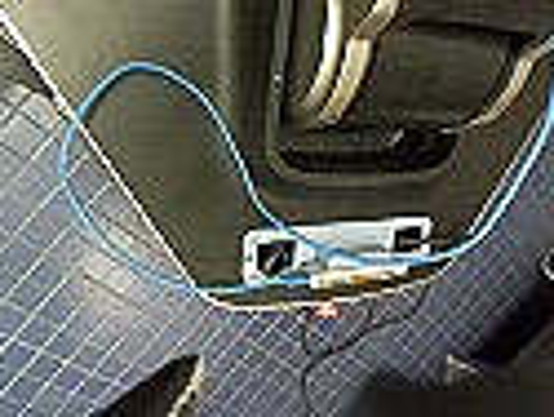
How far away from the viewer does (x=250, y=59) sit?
30.1 cm

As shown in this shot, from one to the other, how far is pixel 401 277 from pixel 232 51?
0.927ft

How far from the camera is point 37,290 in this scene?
58.6 centimetres

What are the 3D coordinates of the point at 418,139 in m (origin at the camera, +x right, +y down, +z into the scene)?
(0.145, -0.070, 0.422)

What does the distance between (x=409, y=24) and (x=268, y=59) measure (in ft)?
0.316

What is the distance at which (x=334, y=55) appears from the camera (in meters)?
0.254

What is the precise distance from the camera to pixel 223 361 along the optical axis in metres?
0.790

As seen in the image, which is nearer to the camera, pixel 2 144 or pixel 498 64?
pixel 498 64

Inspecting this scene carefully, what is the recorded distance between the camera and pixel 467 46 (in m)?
0.284

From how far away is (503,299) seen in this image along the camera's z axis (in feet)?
3.747

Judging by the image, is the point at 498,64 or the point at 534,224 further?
the point at 534,224

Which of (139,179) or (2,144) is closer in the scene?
(139,179)

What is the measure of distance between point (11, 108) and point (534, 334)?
1.469m

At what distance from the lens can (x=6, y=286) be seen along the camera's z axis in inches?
22.23

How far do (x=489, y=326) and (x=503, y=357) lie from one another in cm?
16.4

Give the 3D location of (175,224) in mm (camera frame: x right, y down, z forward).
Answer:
(-82, 13, 314)

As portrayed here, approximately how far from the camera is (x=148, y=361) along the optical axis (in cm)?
71.2
